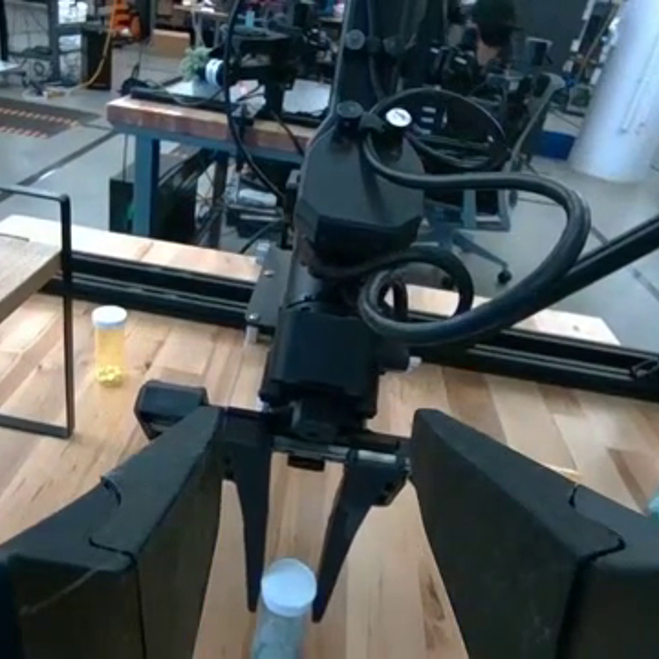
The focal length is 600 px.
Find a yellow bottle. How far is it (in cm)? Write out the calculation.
Position in the image: (110, 317)
Edge pixels: (109, 306), (109, 385)
Size in pixels = 385 - 306 = 79 px
True size ≈ 6.5 cm
Distance from the camera = focal length × true size / size in pixels = 600 × 6.5 / 79 = 49.4 cm
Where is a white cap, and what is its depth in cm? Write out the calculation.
Position in the image: (290, 579)
Edge pixels: (289, 559), (289, 615)
Size in pixels = 615 - 559 = 56 px
True size ≈ 2.4 cm
Distance from the camera = focal length × true size / size in pixels = 600 × 2.4 / 56 = 25.7 cm
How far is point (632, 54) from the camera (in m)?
4.084
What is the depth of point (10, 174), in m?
3.132
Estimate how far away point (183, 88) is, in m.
1.622
